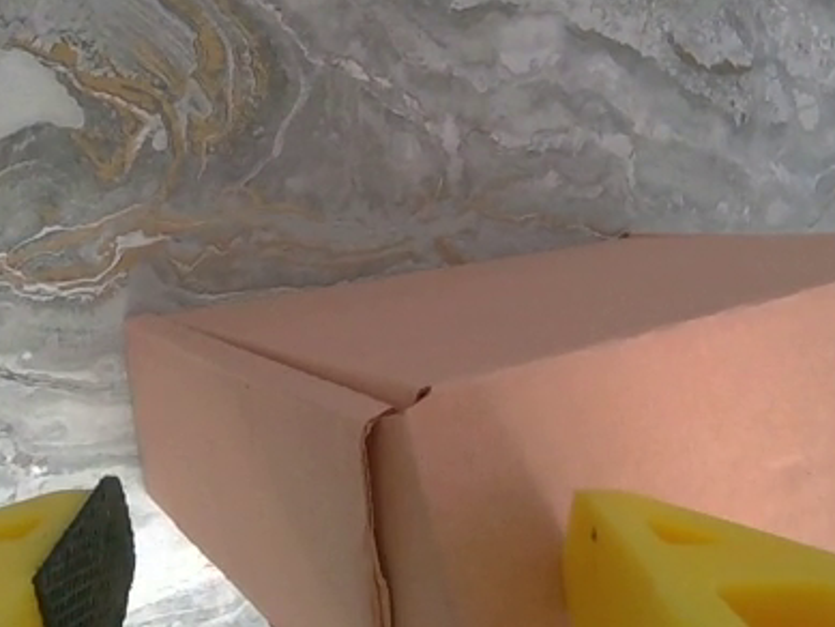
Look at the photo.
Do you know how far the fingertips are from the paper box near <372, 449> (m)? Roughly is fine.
0.01 metres.

